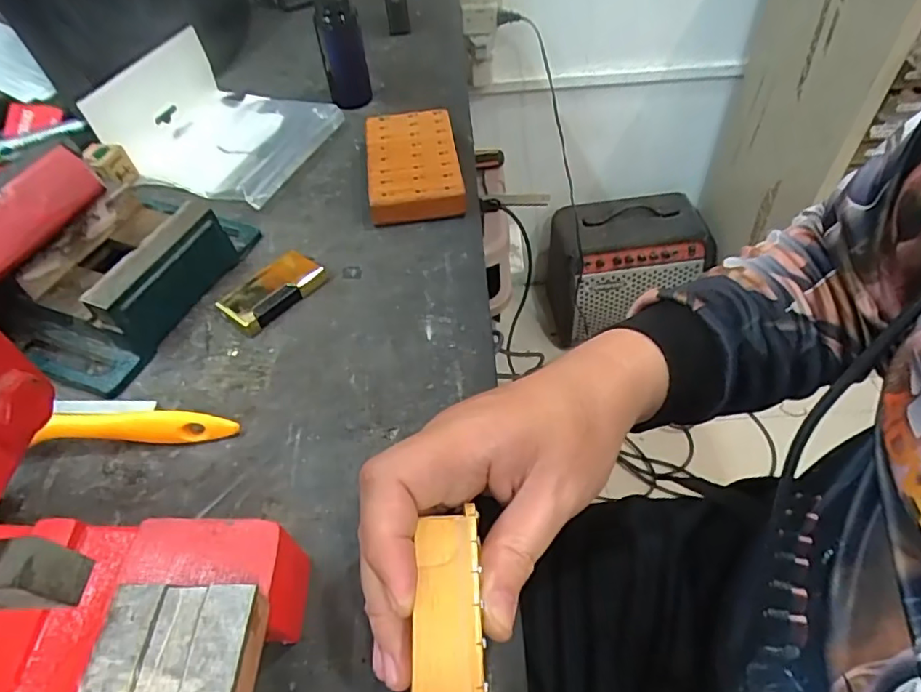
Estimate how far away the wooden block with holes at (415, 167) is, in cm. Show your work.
Endpoints: (415, 111), (415, 222)
Real size ≈ 9.1 cm
Size in pixels = 222 − 111 = 111 px
Focal length ≈ 570 px
Distance from the camera = focal length × real size ÷ size in pixels = 570 × 9.1 ÷ 111 = 46.7 cm
